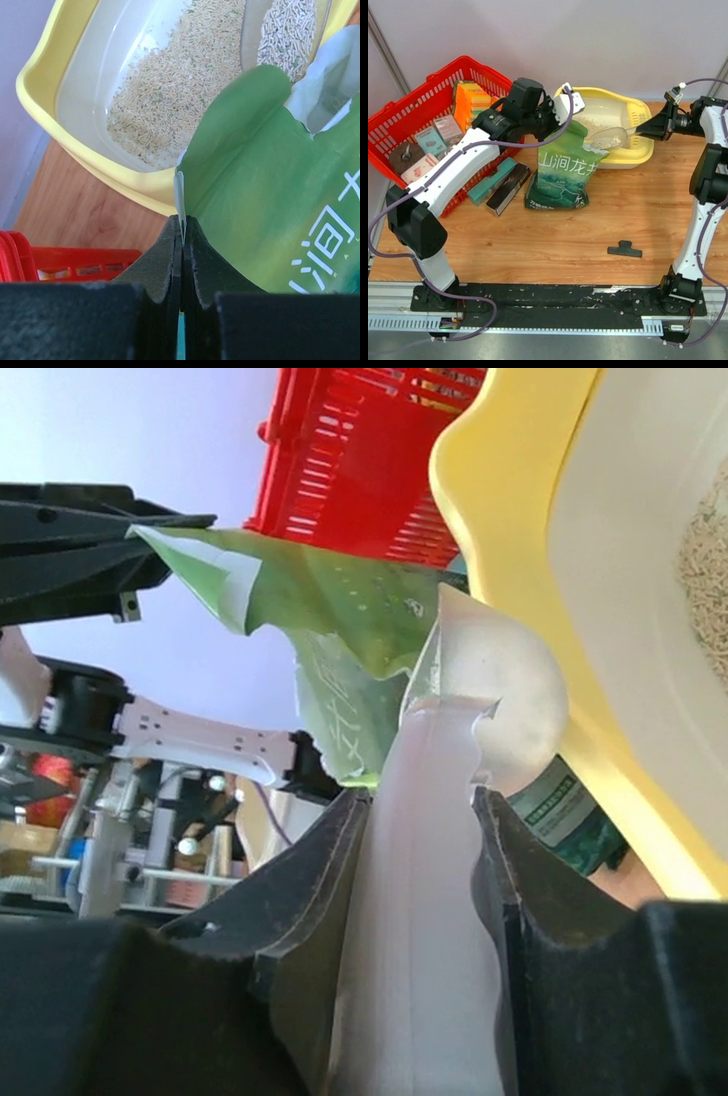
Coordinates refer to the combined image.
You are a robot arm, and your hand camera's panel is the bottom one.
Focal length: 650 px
The yellow wall at pixel (511, 475) is at a depth of thirty-four centimetres.
The offset in depth of the spot at pixel (639, 806) relative to the spot at pixel (444, 984) is twelve centimetres.
Seen from the camera, the spot at pixel (725, 570) lies at a depth of thirty-two centimetres.
